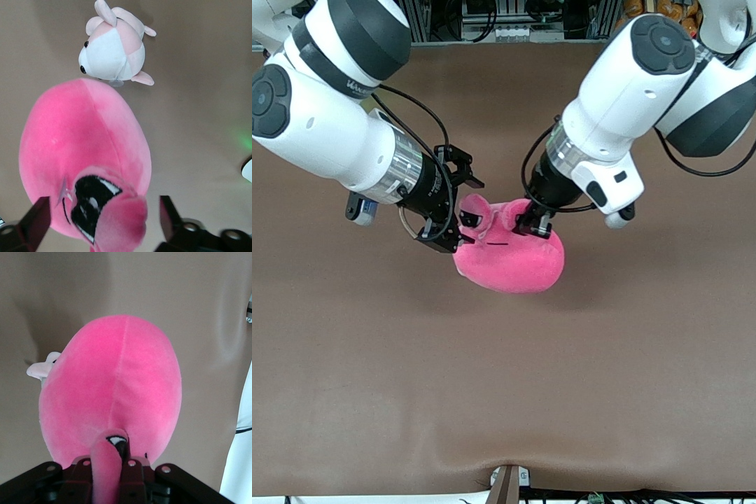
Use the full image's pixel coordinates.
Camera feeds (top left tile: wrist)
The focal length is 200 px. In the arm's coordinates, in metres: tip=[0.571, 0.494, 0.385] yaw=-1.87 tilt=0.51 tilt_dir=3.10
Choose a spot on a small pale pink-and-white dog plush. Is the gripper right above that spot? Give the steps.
Small pale pink-and-white dog plush: pixel (114, 50)
Spot straight below the gripper: (88, 60)
Offset right in the image ≈ 0.040 m
Offset up in the image ≈ 0.060 m
Image right, in the arm's axes = (cos(yaw), sin(yaw)) = (cos(-1.87), sin(-1.87)) = (-0.295, -0.956)
Image up, in the arm's axes = (-sin(yaw), cos(yaw)) = (0.956, -0.295)
Move = offset right × image right + offset up × image up = 0.040 × (-0.295, -0.956) + 0.060 × (0.956, -0.295) = (0.046, -0.056) m
Goal = tip + move = (0.571, 0.494) + (0.046, -0.056) = (0.617, 0.438) m
Length of the move = √(0.046² + (-0.056)²) = 0.072 m
Lined up (within 0.02 m)? 0.072 ≥ 0.02, so no
